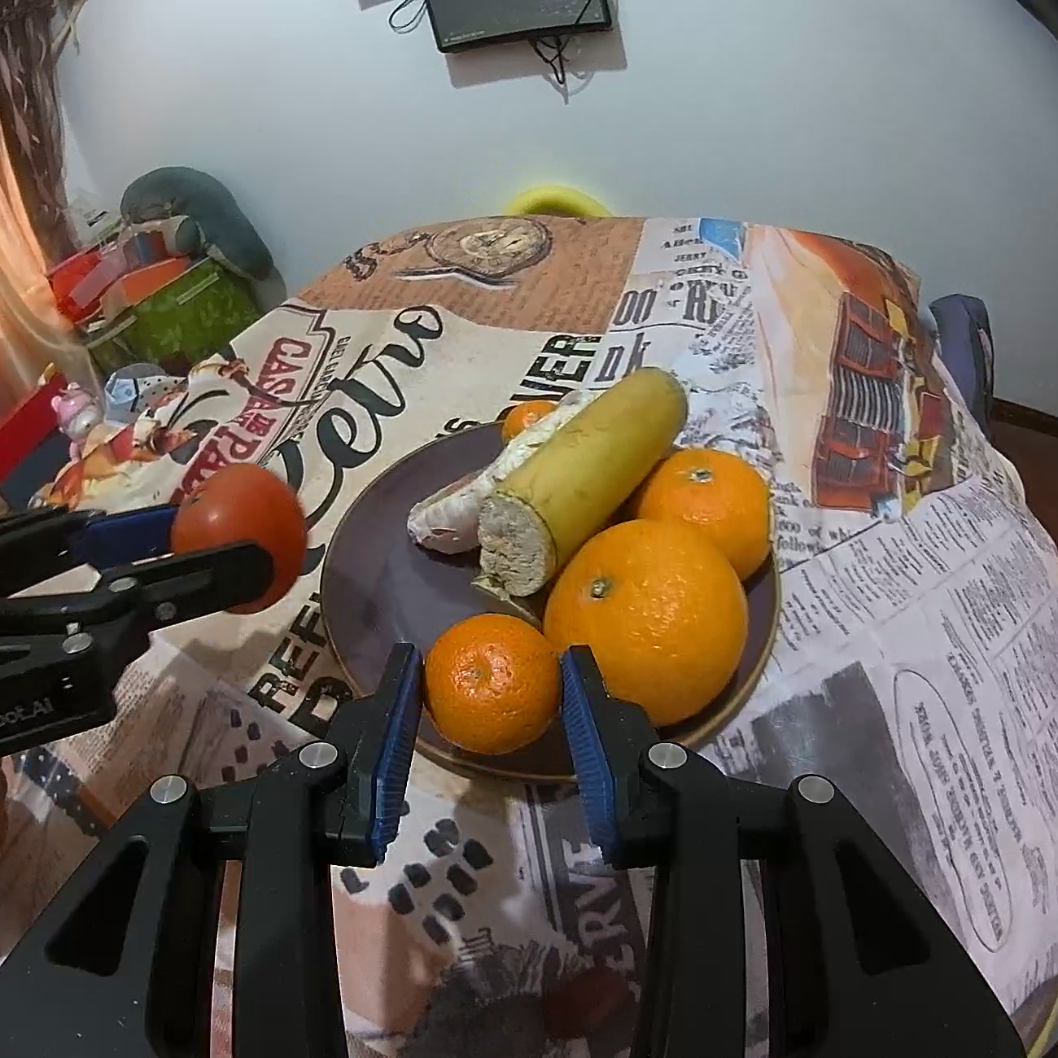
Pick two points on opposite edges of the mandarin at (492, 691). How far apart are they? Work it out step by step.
True size ≈ 3.3 cm
Endpoints: (492, 614), (492, 755)
Size in the image = 755 - 614 = 141 px
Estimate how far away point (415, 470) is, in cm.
25.6
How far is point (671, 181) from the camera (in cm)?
89.7
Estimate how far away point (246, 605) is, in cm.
14.1
